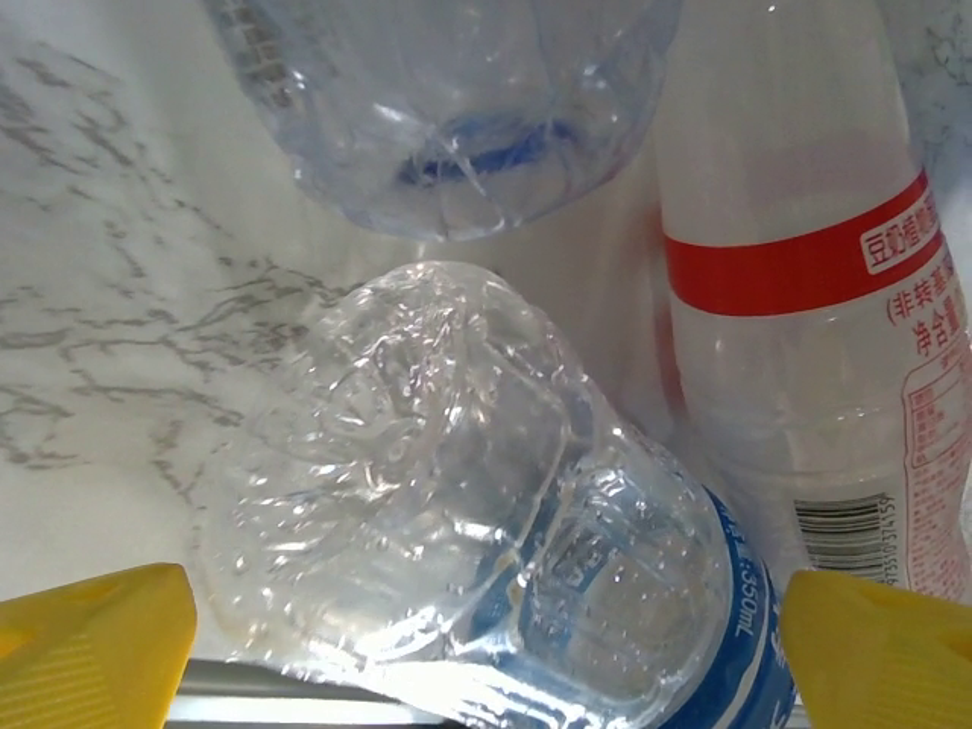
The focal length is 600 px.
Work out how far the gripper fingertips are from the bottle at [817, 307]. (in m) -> 0.07 meters
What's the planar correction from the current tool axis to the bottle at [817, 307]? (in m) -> right by 0.05 meters; up by 0.04 meters
